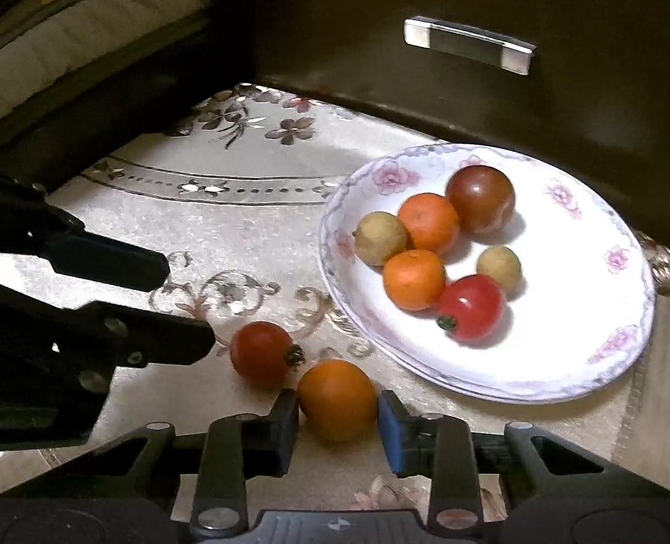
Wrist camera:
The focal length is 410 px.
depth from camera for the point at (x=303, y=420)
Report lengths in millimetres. About 166 mm.
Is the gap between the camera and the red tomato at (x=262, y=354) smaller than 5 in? No.
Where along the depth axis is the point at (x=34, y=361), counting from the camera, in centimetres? About 7.5 cm.
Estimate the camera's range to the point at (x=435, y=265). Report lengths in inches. About 7.2 in.
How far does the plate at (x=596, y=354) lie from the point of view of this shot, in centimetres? About 15.6 cm.
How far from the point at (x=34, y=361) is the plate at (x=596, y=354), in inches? About 8.2 in.
